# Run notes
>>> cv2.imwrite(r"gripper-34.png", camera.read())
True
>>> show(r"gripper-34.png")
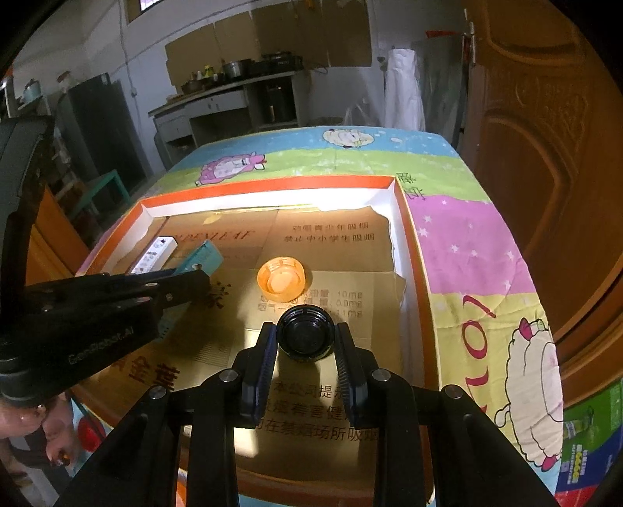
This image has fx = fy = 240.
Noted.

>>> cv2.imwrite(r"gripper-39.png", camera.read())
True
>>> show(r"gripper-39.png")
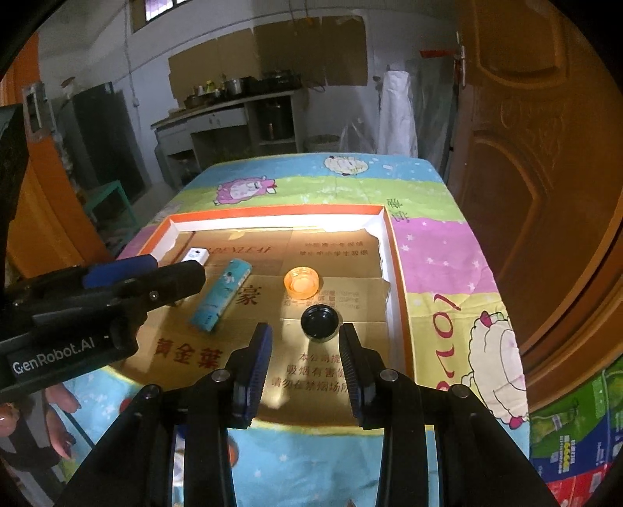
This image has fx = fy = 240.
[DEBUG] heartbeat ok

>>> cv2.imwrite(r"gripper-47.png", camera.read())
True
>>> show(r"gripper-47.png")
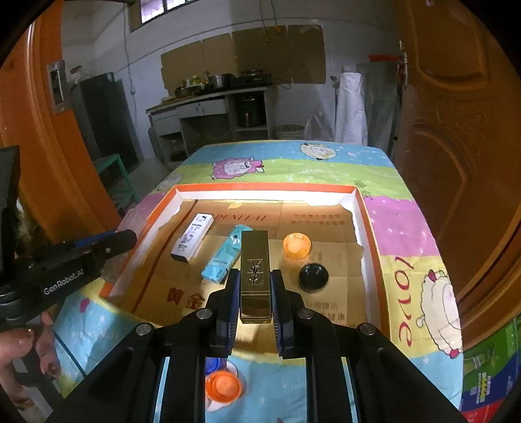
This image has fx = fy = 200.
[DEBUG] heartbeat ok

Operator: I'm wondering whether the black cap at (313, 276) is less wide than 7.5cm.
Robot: yep
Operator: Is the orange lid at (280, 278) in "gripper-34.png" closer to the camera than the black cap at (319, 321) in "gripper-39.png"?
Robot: yep
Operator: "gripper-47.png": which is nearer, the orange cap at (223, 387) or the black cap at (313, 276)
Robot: the orange cap
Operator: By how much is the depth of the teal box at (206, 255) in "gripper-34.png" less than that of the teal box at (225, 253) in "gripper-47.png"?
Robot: 5.5cm
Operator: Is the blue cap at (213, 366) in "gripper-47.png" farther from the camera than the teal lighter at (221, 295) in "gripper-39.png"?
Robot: nope
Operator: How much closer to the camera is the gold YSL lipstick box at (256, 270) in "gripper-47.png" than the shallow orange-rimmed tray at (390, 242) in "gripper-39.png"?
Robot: 11.2cm
